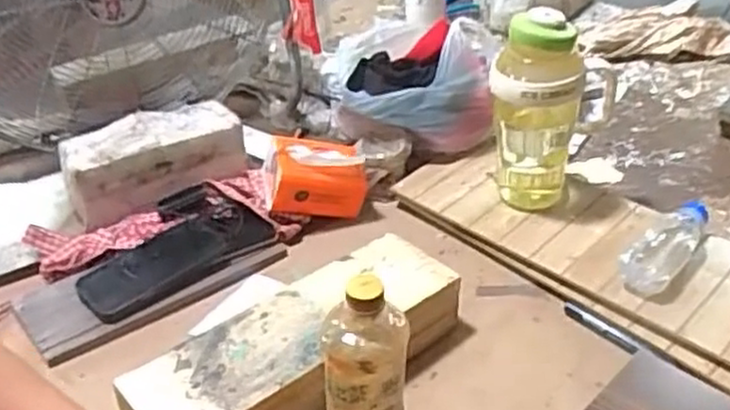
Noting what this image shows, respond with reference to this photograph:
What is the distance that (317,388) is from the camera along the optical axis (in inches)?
26.69

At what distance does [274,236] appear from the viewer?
3.070ft

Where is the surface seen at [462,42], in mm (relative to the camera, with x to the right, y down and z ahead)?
(135, -224, 1003)

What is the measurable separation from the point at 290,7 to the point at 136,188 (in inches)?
15.19

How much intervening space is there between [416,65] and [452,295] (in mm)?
413

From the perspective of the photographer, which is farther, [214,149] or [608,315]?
[214,149]

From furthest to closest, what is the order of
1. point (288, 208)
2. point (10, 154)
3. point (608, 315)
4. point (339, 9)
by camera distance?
point (339, 9) > point (10, 154) > point (288, 208) > point (608, 315)

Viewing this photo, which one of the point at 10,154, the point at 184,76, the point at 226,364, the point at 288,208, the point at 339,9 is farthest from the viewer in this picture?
the point at 339,9

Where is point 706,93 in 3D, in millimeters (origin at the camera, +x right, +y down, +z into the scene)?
(562, -183, 1193)

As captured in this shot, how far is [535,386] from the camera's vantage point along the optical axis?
747 mm

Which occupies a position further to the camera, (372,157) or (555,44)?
(372,157)

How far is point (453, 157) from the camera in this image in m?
1.061

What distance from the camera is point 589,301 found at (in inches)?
31.99

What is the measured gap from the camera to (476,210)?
982 millimetres

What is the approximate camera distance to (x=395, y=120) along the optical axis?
3.362ft

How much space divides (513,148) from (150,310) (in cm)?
49.4

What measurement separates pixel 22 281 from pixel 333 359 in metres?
0.491

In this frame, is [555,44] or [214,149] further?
[214,149]

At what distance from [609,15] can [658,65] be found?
7.13 inches

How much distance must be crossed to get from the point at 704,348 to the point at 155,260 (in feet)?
2.055

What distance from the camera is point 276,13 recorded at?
1194 millimetres

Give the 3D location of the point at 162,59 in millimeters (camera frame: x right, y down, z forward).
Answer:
(-359, -257, 1285)

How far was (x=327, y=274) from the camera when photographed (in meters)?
0.773
